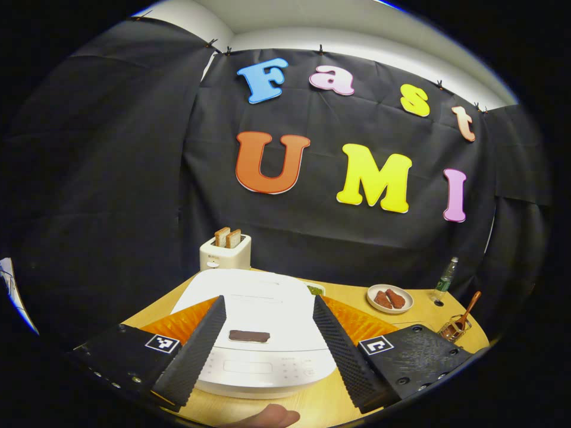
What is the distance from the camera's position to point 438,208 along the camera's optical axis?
662 mm

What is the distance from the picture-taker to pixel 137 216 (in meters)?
0.55

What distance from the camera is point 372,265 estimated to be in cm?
73.8

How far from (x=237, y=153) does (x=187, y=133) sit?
264 mm

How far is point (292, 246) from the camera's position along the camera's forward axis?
75.1 centimetres

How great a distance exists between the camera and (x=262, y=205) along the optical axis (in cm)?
74.6

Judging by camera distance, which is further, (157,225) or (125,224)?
(157,225)

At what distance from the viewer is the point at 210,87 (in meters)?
0.68

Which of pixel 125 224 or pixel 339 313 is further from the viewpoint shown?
pixel 125 224

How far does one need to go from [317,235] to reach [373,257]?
0.897 feet

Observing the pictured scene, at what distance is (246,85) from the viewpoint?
692 mm

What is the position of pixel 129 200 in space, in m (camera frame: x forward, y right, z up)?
(0.506, -0.554, 0.059)

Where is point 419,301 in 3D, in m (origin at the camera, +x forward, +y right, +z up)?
(0.512, 0.515, -0.371)

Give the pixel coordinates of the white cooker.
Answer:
(254, 324)

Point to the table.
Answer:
(326, 401)

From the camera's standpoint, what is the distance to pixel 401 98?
614mm

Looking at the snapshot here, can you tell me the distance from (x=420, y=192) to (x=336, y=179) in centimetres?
39.8

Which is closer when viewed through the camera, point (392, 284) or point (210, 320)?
point (210, 320)

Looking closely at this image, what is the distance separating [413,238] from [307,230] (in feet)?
1.60
